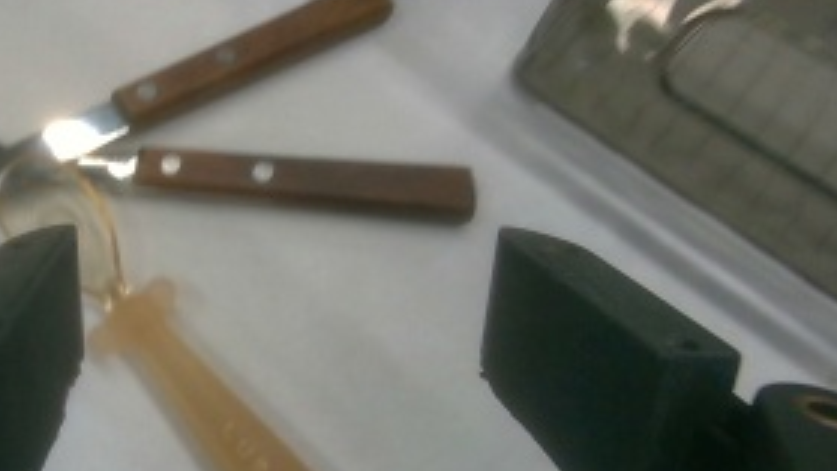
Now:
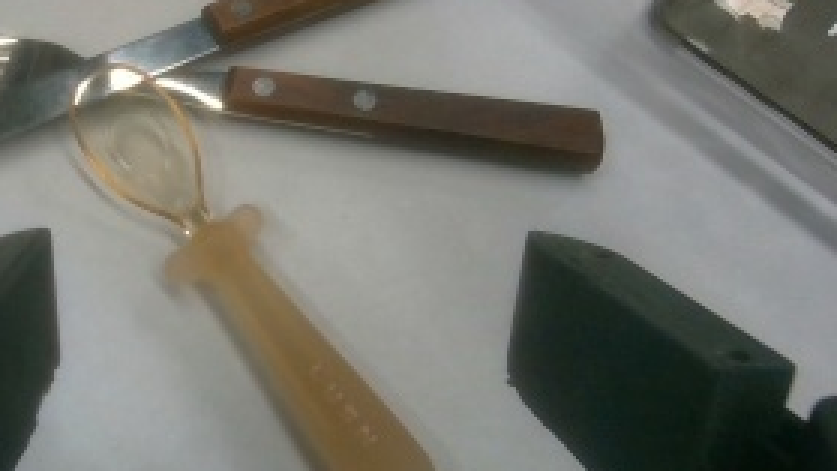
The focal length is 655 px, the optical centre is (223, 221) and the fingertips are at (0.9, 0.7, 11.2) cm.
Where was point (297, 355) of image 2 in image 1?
[211, 416]
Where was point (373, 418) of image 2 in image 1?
[281, 468]
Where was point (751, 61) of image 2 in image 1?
[598, 111]
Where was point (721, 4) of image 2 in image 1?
[570, 61]
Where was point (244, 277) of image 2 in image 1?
[161, 345]
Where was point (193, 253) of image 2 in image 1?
[114, 326]
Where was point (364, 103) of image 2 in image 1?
[263, 174]
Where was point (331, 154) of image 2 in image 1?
[236, 222]
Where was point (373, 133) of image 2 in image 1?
[273, 202]
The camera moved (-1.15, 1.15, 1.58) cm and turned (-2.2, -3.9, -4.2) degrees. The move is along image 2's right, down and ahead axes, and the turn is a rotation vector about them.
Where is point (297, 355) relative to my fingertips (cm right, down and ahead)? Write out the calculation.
In image 1: (211, 416)
Lens distortion: small
Without the rotation = (211, 416) rotated by (2.2, 3.9, 4.2) degrees = (242, 389)
Disparity in x = 242 - 297 = -55 px
Pixels from centre = 242 - 223 = 19 px
Depth = (focal length × move right - pixels from centre × move ahead) / disparity = (655 × (-1.15) - 19 × 1.58) / (-55) = (-753.25 - 30.02) / (-55) = -783.27 / (-55) = 14.2 cm
Right of the camera = (x - centre x) × depth / focal length = (297 - 223) × 14.2 / 655 = 1.6 cm
Down from the camera = (y - centre y) × depth / focal length = (355 - 221) × 14.2 / 655 = 2.9 cm
From the fingertips = (right, down, depth) - fingertips = (1.6, 2.9, 14.2) - (0.9, 0.7, 11.2) = (0.7, 2.2, 3.0) cm
Between the fingers? no
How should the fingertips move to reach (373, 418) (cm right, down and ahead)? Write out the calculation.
In image 1: (281, 468)
Lens distortion: small
Without the rotation = (281, 468) rotated by (2.2, 3.9, 4.2) degrees = (308, 447)
Disparity in x = 308 - 373 = -65 px
Pixels from centre = 308 - 223 = 85 px
Depth = (focal length × move right - pixels from centre × move ahead) / disparity = (655 × (-1.15) - 85 × 1.58) / (-65) = (-753.25 - 134.3) / (-65) = -887.55 / (-65) = 13.7 cm
Right of the camera = (x - centre x) × depth / focal length = (373 - 223) × 13.7 / 655 = 3.1 cm
Down from the camera = (y - centre y) × depth / focal length = (418 - 221) × 13.7 / 655 = 4.1 cm
From the fingertips = (right, down, depth) - fingertips = (3.1, 4.1, 13.7) - (0.9, 0.7, 11.2) = (2.2, 3.4, 2.5) cm
Between the fingers? no
